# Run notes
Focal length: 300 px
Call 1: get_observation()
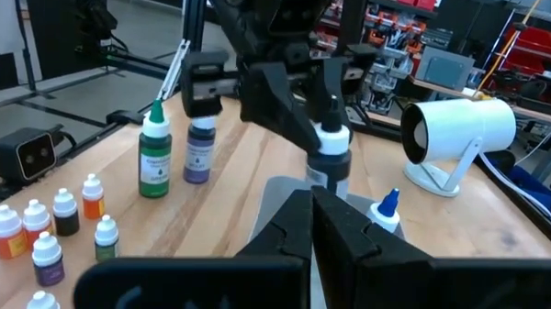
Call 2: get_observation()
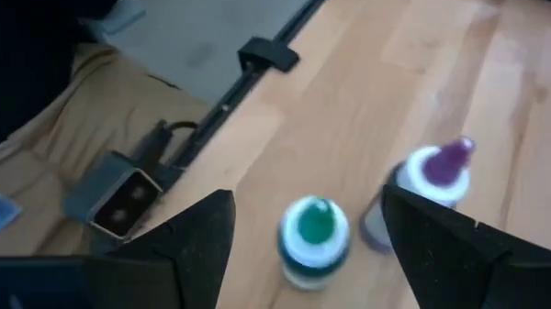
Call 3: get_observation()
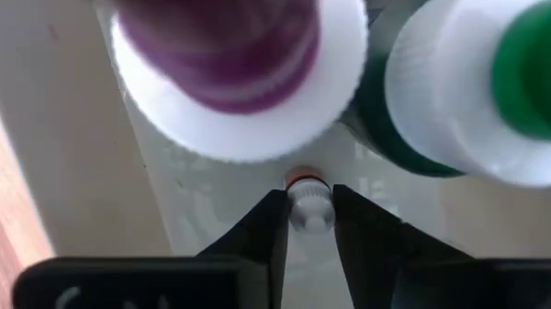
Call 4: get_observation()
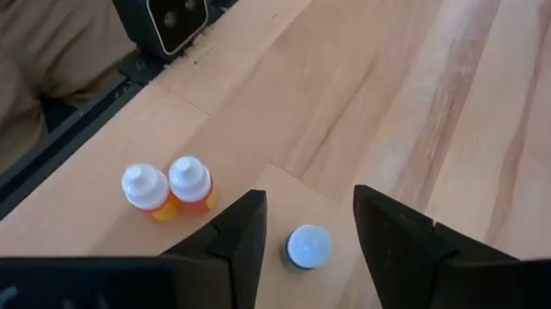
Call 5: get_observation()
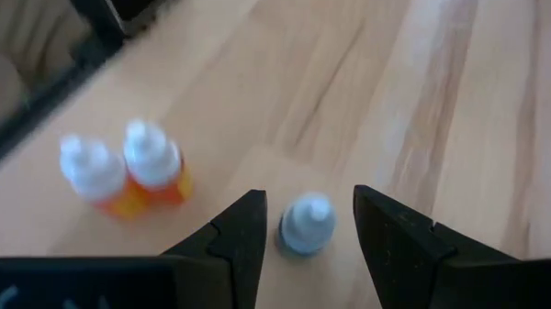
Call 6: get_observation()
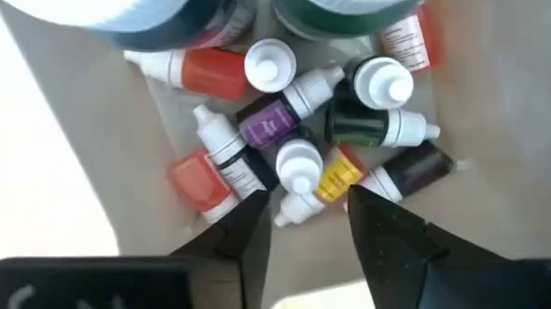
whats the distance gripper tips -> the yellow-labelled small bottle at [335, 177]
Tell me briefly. 2.1 cm in a straight line.
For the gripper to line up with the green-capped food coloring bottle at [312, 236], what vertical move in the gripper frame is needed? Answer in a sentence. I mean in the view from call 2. Moving 1.4 cm down aligns it.
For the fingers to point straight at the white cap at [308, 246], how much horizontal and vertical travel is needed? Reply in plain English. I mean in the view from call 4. Needs 0.0 cm left and 2.4 cm down to point at the white cap at [308, 246].
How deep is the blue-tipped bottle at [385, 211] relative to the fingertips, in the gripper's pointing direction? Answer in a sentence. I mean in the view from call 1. I'd say 12.9 cm.
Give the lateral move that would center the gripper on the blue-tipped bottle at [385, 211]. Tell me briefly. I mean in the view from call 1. Just about 7.9 cm right.
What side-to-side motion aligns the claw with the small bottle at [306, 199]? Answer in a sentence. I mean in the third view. That's 0.3 cm left.
